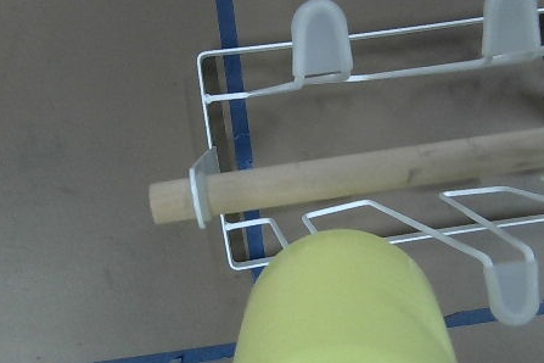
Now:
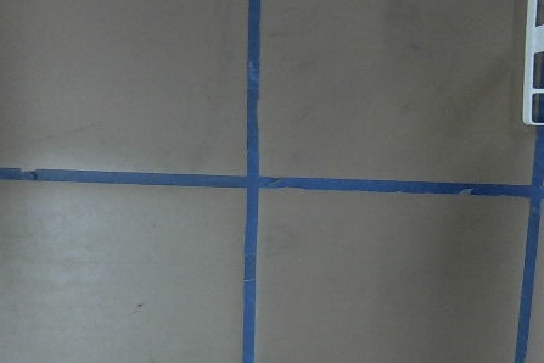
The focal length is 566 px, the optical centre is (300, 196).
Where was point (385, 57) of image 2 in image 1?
[28, 210]
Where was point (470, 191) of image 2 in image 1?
[181, 361]
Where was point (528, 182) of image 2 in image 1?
hidden
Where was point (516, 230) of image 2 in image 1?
out of view
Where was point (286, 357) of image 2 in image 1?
out of view
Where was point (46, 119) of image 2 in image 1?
out of view
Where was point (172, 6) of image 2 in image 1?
out of view
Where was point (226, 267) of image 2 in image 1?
out of view
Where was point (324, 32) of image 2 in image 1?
out of view
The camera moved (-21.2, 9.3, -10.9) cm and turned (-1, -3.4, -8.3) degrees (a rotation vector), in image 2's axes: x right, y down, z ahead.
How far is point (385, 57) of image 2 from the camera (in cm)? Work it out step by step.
Same point in image 1: (28, 210)
Lens distortion: small
Corrected for the turn = (28, 210) rotated by (1, 3.4, 8.3) degrees = (70, 164)
Shift in x = 70 - 385 = -315 px
Pixels from centre = 70 - 300 = -230 px
Depth = (focal length × move right - pixels from centre × move ahead) / shift = (566 × (-21.2) - (-230) × (-10.9)) / (-315) = (-11999.2 - 2507) / (-315) = -14506.2 / (-315) = 46.1 cm
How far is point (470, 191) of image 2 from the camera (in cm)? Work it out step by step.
Same point in image 1: (181, 361)
Lens distortion: small
Corrected for the turn = (181, 361) rotated by (1, 3.4, 8.3) degrees = (195, 332)
Shift in x = 195 - 470 = -275 px
Pixels from centre = 195 - 300 = -105 px
Depth = (focal length × move right - pixels from centre × move ahead) / shift = (566 × (-21.2) - (-105) × (-10.9)) / (-275) = (-11999.2 - 1144.5) / (-275) = -13143.7 / (-275) = 47.8 cm
